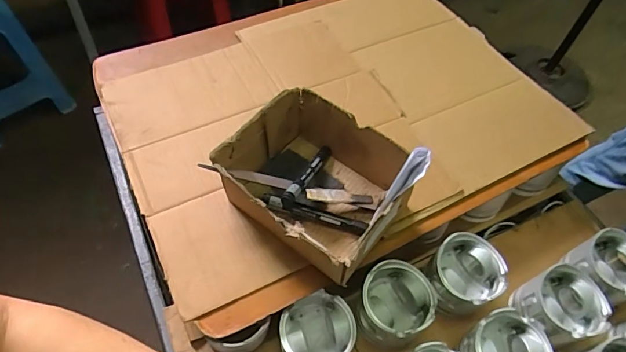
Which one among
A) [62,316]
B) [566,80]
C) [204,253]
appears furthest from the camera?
[566,80]

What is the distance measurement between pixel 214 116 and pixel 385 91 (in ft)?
0.92

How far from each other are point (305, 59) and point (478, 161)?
33.2 cm

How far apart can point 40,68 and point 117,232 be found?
1.987ft

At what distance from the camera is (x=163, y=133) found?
650mm

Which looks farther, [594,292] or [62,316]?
[594,292]

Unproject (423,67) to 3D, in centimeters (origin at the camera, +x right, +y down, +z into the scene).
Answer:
(19.6, -19.3, 77.0)

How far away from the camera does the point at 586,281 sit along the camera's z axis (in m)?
0.58

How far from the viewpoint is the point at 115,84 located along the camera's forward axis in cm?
70.6

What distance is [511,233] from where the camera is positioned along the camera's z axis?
2.304ft

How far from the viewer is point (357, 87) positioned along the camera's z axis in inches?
28.51

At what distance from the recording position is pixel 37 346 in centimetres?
29.9

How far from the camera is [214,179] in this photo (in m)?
0.60

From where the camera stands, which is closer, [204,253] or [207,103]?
[204,253]

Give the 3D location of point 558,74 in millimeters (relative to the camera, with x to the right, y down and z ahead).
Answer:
(1108, -459, 1961)

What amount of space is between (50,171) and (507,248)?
161.7cm

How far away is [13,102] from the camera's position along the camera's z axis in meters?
1.49

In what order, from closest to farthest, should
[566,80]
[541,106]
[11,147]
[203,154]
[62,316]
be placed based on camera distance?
[62,316], [203,154], [541,106], [11,147], [566,80]

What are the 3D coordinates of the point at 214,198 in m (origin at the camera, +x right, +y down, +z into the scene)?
(-0.134, 0.031, 0.594)

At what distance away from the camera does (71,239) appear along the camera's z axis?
58.12 inches

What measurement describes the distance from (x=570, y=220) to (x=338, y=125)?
17.72 inches

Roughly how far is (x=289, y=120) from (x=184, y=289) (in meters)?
0.26

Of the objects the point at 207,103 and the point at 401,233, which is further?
the point at 207,103
